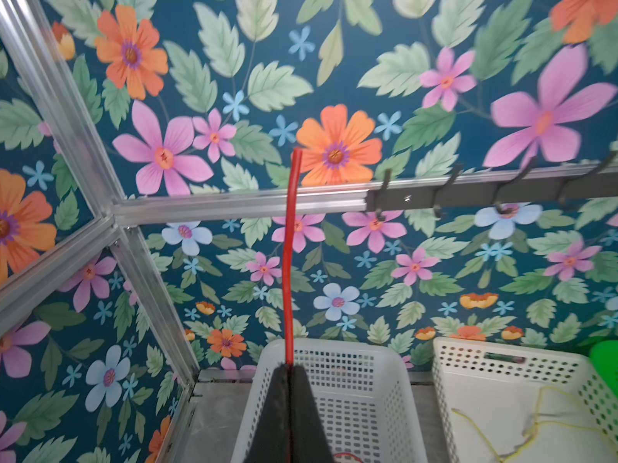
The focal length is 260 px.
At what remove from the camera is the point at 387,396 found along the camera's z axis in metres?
0.474

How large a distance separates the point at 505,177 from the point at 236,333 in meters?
0.525

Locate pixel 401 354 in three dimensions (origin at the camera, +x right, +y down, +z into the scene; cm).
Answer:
(19.3, 24.2, 55.6)

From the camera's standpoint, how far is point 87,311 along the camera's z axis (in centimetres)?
36.6

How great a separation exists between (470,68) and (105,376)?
64.6 cm

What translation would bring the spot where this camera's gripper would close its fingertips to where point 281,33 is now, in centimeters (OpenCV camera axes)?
(-2.7, -25.9, 19.5)

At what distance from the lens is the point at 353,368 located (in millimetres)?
510

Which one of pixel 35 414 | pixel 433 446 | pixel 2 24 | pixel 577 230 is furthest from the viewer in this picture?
pixel 433 446

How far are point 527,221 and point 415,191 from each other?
0.203 metres

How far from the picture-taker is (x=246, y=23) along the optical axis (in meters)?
0.285

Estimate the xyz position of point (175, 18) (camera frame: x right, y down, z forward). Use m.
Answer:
(-0.150, -0.224, 0.283)

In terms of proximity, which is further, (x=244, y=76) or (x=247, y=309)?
(x=247, y=309)

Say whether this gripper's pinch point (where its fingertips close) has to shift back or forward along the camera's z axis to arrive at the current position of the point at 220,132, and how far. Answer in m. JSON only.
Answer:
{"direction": "forward", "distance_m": 0.248}

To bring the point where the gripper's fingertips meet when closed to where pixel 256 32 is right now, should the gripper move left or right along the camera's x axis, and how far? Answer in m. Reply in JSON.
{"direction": "left", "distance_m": 0.055}

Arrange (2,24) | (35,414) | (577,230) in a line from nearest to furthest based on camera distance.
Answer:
(2,24), (35,414), (577,230)

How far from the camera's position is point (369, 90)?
31.8 cm

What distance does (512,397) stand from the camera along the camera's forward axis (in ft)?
1.686

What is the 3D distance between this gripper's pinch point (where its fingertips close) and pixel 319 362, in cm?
46.0

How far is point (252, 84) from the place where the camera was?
314 mm

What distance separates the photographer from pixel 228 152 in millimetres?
356

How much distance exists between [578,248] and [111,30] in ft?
2.344

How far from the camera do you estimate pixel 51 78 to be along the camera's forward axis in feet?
0.977

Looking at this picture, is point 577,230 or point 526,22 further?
point 577,230

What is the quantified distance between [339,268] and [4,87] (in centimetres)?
48.6

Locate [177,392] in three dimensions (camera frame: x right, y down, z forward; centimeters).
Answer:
(-28.9, 33.2, 54.9)

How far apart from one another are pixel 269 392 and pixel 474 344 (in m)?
0.571

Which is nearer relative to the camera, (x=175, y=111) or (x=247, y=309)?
(x=175, y=111)
